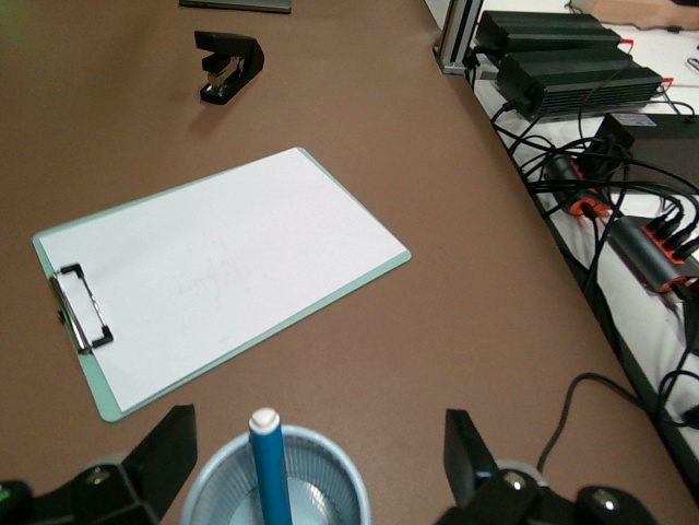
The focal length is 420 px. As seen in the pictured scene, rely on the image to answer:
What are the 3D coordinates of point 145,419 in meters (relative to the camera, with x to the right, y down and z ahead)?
(-0.154, 0.115, 0.313)

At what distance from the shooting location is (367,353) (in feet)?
1.208

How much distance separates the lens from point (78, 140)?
0.510m

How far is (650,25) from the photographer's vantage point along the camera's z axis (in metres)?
1.031

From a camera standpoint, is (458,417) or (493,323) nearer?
(458,417)

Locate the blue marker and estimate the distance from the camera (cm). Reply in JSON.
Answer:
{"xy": [265, 465], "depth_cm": 20.9}

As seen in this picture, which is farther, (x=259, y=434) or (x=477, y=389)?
(x=477, y=389)

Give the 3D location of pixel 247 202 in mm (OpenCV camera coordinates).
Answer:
(-116, -68, 469)

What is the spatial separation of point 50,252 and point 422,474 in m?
0.385

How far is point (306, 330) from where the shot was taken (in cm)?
37.6

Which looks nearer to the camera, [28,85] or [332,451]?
[332,451]

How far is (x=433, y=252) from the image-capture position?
455 millimetres

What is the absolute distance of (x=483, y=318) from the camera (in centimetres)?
40.7

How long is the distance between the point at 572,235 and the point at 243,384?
41.6 centimetres

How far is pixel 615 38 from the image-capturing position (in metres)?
0.786

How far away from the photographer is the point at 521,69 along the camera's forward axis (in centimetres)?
66.3

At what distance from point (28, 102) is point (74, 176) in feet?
0.593

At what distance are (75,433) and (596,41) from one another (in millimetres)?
970
